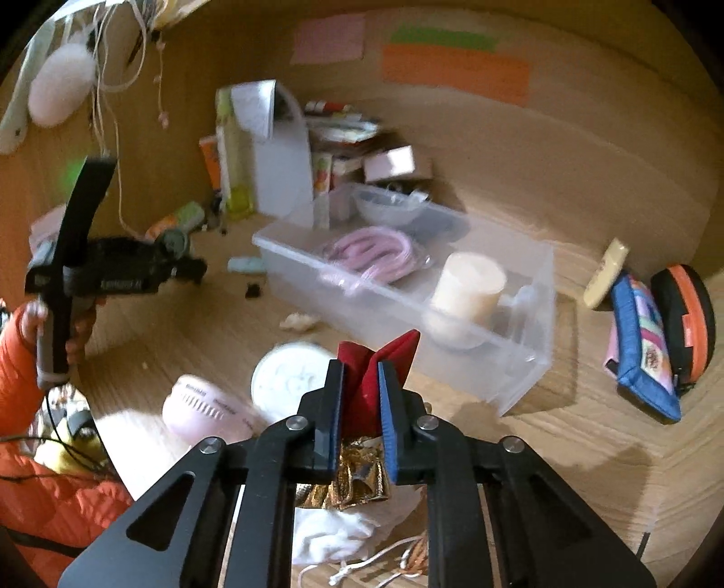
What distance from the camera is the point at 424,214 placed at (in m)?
0.296

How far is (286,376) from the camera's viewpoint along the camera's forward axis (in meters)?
0.176

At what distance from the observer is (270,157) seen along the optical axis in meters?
0.348

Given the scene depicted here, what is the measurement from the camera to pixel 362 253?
0.306 metres

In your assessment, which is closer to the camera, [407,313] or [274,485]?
[274,485]

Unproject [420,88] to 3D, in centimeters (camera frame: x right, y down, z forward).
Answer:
(8.3, -28.5, 29.0)

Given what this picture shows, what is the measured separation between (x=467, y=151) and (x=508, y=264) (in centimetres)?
16.6

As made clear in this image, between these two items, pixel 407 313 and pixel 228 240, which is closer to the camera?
pixel 407 313

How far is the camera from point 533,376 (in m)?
0.148

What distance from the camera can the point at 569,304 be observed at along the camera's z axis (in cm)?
28.4

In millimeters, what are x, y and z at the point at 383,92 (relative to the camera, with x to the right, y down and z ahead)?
(36, -298, 318)

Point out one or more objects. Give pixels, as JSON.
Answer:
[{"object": "red pouch", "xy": [369, 376]}, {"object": "orange sleeve", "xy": [18, 353]}]

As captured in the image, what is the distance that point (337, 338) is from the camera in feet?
0.803

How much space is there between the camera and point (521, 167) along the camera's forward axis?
28.4 cm

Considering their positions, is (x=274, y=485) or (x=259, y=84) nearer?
(x=274, y=485)

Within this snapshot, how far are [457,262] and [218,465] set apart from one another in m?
0.212

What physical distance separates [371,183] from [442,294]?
20.6cm

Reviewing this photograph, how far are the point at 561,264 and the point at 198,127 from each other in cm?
60.3
